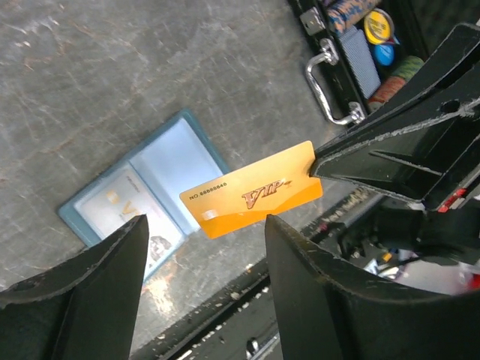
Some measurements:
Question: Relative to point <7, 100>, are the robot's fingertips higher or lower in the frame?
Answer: Lower.

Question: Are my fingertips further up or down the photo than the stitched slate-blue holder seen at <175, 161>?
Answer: Down.

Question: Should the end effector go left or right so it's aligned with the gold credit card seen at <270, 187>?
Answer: Right.

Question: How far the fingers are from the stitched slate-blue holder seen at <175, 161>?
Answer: ~0.174 m.

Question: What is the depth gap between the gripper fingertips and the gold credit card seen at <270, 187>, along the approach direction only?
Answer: ~0.045 m.

